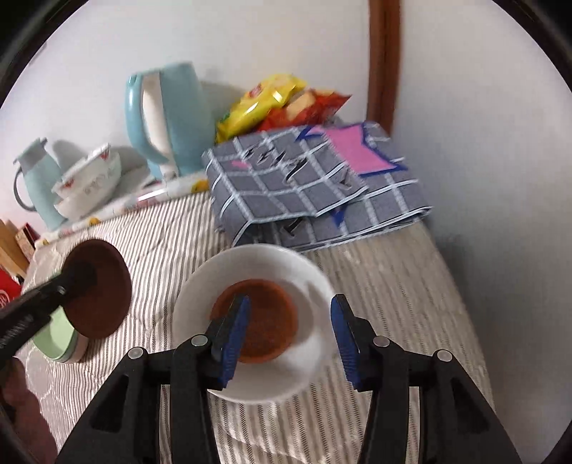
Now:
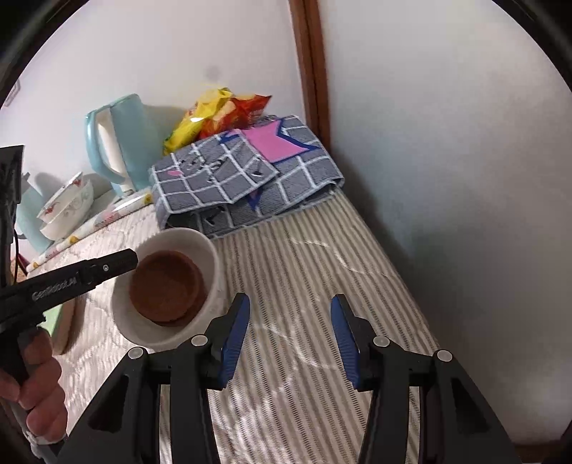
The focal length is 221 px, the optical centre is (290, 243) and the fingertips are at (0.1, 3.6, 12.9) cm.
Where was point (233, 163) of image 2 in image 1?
[314, 167]
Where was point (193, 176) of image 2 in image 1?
[265, 173]
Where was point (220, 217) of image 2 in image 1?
[300, 229]
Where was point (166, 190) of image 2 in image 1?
[238, 187]
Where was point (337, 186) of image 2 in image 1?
[423, 215]
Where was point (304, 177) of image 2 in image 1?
[393, 200]
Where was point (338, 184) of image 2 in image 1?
[425, 214]
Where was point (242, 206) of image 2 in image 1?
[325, 220]
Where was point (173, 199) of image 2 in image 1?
[252, 203]
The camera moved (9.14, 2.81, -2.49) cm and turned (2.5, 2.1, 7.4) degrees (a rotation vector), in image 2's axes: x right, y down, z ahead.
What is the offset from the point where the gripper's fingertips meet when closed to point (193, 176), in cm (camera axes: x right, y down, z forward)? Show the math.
Same point in image 1: (265, 173)
Lens distortion: too large to triangulate
Depth ≈ 29.1 cm
Right of the camera ≈ -14.2 cm
Down from the camera ≈ -9.8 cm
From the fingertips = (right, down, depth) − fingertips = (-14.2, -9.8, 29.1) − (0.1, 3.6, 12.9) = (-14.3, -13.4, 16.2) cm
Between the fingers? no
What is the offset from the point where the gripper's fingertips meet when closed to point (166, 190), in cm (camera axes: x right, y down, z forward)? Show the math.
Same point in image 1: (238, 187)
Lens distortion: too large to triangulate
Depth ≈ 25.0 cm
Right of the camera ≈ -16.2 cm
Down from the camera ≈ -6.9 cm
From the fingertips = (right, down, depth) − fingertips = (-16.2, -6.9, 25.0) − (0.1, 3.6, 12.9) = (-16.3, -10.5, 12.1) cm
Between the fingers? no
